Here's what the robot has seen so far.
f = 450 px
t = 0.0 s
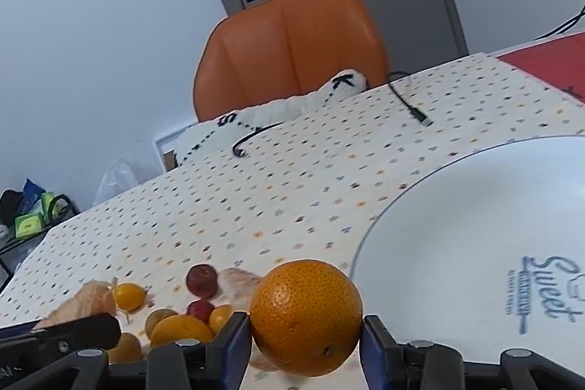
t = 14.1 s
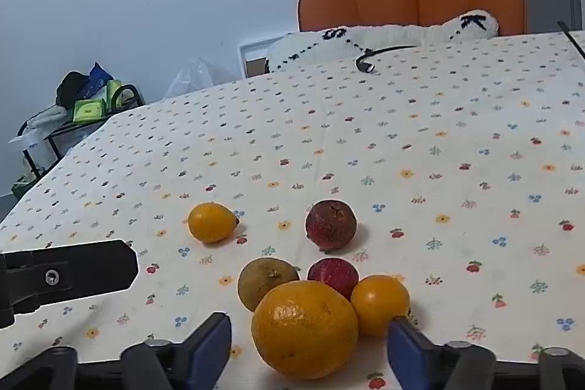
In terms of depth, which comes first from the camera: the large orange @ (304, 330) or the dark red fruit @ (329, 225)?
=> the large orange
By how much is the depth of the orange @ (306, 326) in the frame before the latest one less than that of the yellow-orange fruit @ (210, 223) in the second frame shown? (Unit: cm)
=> 13.3 centimetres
